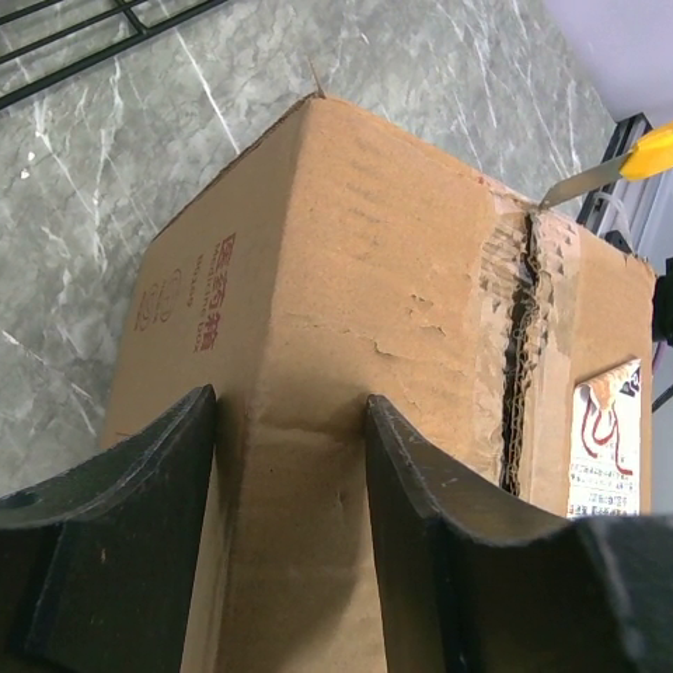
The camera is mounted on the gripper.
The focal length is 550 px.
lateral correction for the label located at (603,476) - right
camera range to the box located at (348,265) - 14.9 centimetres
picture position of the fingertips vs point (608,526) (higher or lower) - higher
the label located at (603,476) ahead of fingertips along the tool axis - 0.9 centimetres
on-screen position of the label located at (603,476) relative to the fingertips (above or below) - below
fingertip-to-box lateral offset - 1.6 centimetres right
